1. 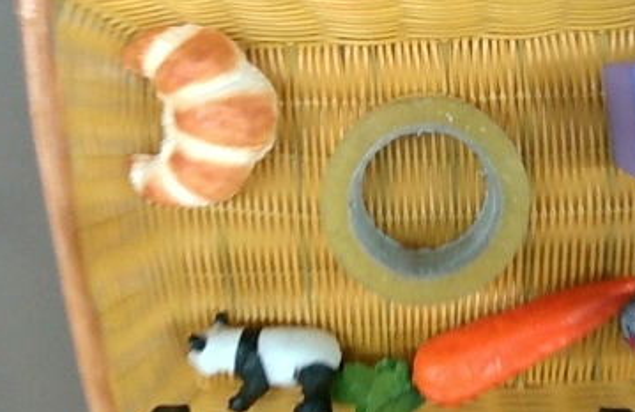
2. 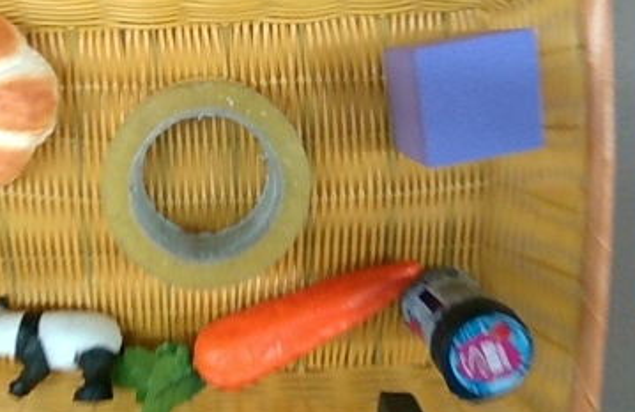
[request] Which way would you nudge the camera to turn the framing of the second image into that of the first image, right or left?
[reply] left
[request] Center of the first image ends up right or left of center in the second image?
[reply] left
